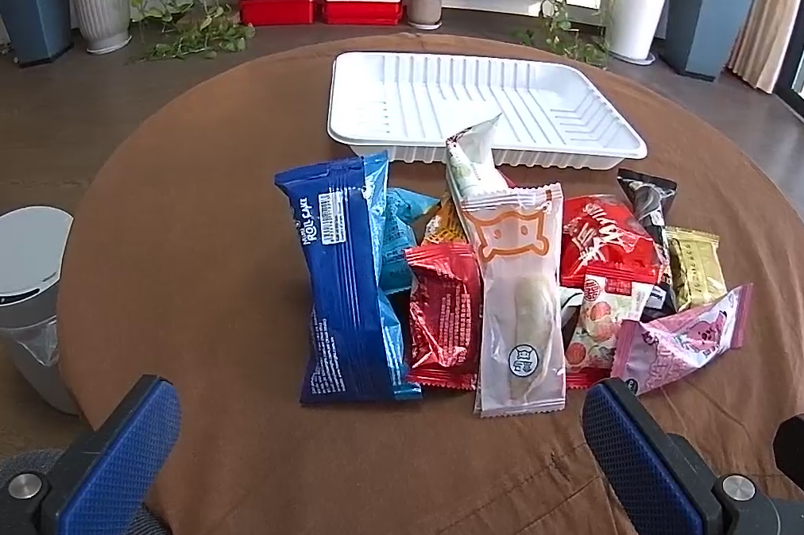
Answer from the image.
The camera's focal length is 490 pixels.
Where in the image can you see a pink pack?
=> x=685, y=341
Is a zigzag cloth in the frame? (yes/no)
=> no
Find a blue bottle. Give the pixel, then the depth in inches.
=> I'd need a view that shows the blue bottle, and this one doesn't.
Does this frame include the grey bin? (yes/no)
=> yes
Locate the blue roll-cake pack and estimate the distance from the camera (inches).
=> x=345, y=282, 9.1 inches
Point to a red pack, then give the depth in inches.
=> x=442, y=317, 9.7 inches
